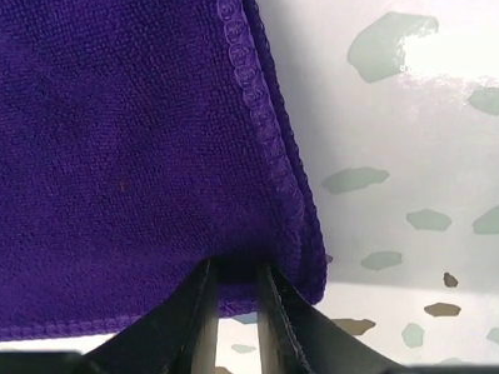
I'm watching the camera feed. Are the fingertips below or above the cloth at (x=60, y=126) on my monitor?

below

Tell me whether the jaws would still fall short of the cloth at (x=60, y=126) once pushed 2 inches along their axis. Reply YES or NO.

NO

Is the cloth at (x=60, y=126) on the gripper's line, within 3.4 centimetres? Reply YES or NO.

NO

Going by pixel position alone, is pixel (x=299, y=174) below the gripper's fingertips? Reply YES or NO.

NO

